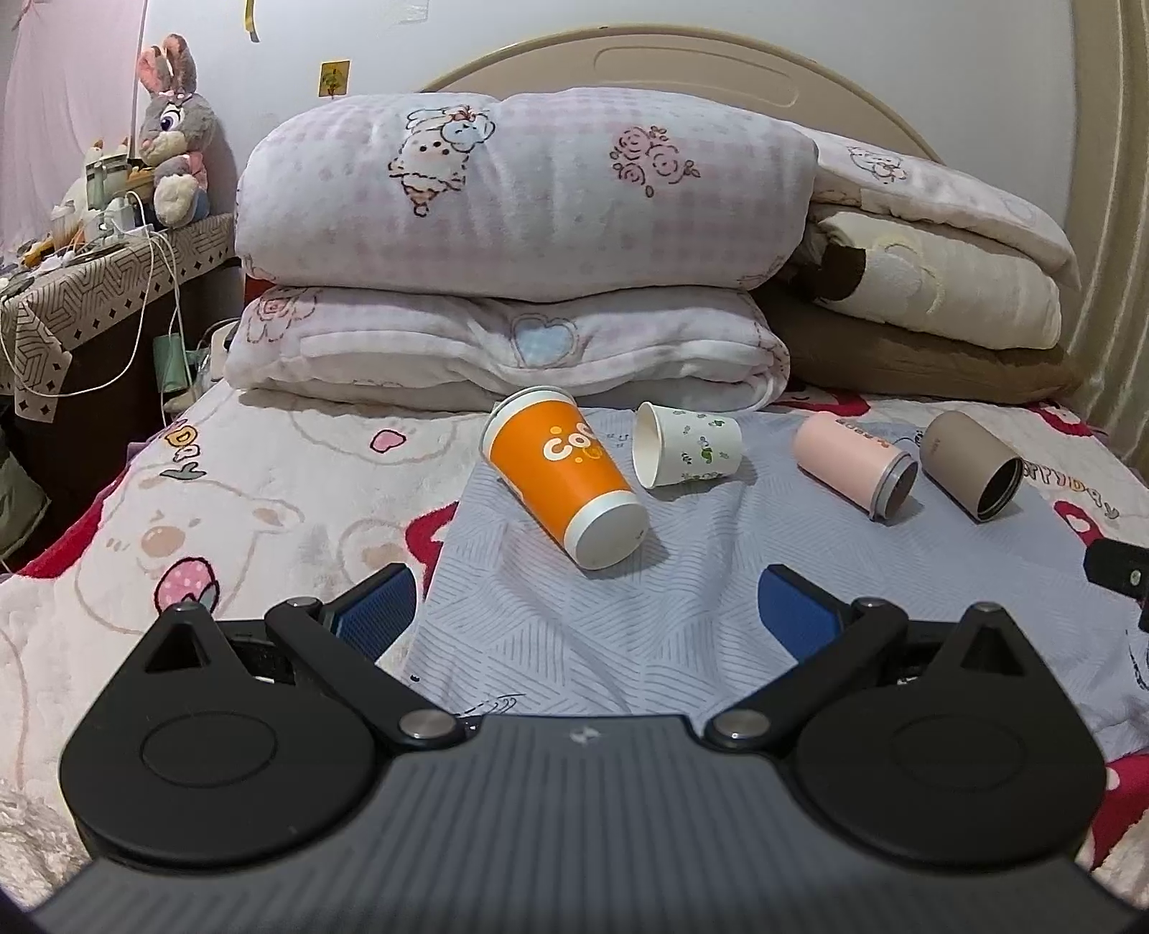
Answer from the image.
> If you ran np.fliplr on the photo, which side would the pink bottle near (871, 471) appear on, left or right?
Left.
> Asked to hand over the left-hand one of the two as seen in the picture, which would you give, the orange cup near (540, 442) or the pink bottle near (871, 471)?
The orange cup.
